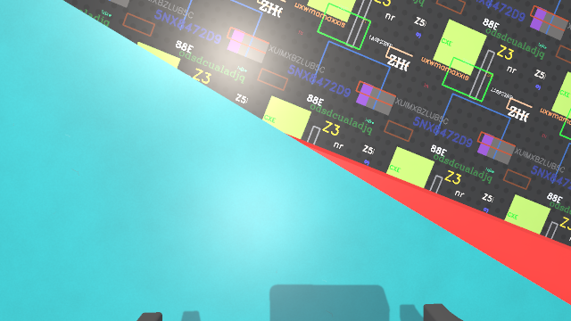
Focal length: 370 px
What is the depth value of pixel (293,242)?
19.7 centimeters
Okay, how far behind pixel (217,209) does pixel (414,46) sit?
77.3 centimeters
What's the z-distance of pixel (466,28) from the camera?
97.1 centimeters
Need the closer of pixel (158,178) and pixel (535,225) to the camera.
pixel (158,178)
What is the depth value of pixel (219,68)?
94.0 centimeters
